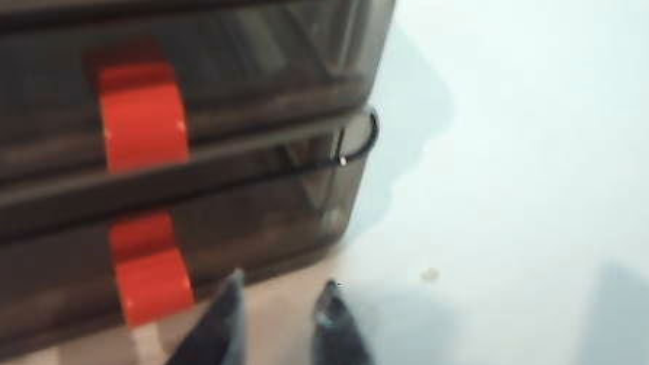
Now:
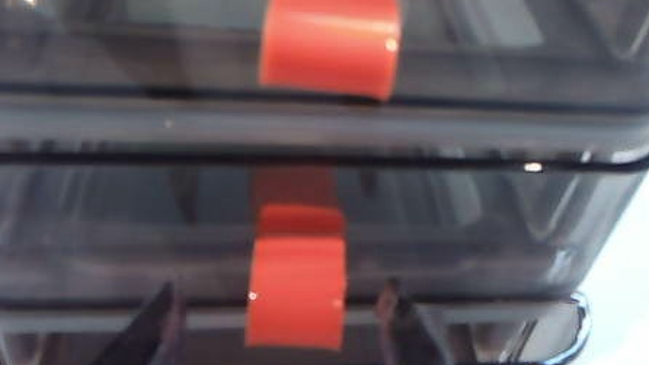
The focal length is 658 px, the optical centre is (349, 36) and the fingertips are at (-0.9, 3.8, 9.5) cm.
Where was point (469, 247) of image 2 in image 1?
[279, 89]
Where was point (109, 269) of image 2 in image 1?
out of view
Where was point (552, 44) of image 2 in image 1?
out of view
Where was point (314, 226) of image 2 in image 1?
[147, 78]
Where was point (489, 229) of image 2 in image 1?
[292, 73]
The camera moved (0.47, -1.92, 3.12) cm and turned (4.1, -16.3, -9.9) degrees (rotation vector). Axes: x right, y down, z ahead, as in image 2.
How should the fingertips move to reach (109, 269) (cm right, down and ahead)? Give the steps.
Same point in image 1: out of view, so can't triangulate
Depth ≈ 11.7 cm
Right of the camera = (x - centre x) * depth / focal length = (109 - 349) * 11.7 / 658 = -4.3 cm
Down from the camera = (y - centre y) * depth / focal length = (269 - 36) * 11.7 / 658 = 4.1 cm
From the fingertips = (right, down, depth) - fingertips = (-4.3, 4.1, 11.7) - (-0.9, 3.8, 9.5) = (-3.4, 0.3, 2.2) cm
Between the fingers? no
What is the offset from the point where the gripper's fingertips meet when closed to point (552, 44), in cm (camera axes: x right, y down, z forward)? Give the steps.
Same point in image 1: out of view, so can't triangulate
Depth ≈ 9.9 cm
Right of the camera = (x - centre x) * depth / focal length = (552 - 349) * 9.9 / 658 = 3.1 cm
Down from the camera = (y - centre y) * depth / focal length = (44 - 36) * 9.9 / 658 = 0.1 cm
From the fingertips = (right, down, depth) - fingertips = (3.1, 0.1, 9.9) - (-0.9, 3.8, 9.5) = (4.0, -3.7, 0.4) cm
Between the fingers? no
